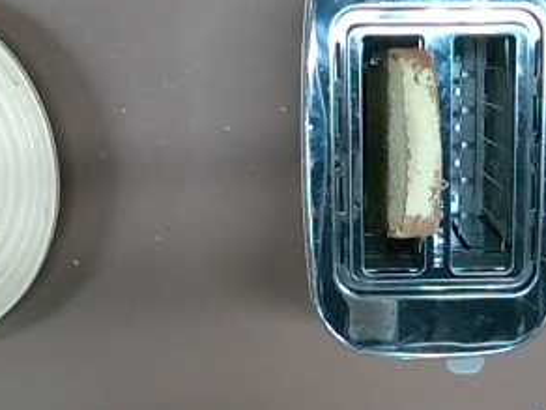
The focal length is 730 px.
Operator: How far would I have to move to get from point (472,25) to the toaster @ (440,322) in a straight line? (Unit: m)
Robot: Around 0.174 meters.
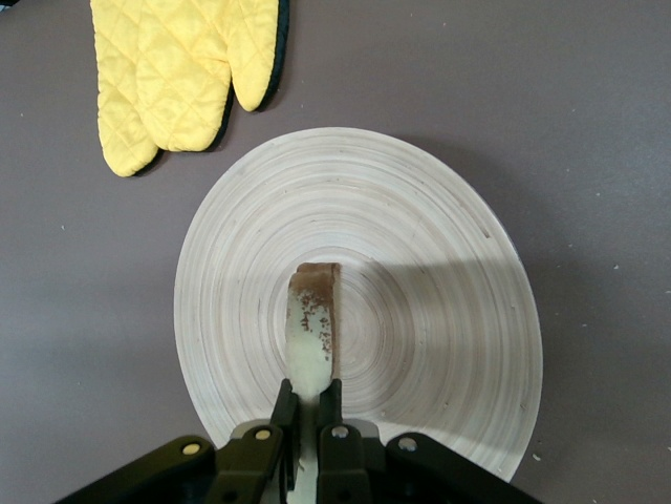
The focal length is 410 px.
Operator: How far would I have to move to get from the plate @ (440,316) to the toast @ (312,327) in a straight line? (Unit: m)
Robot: Around 0.148 meters.
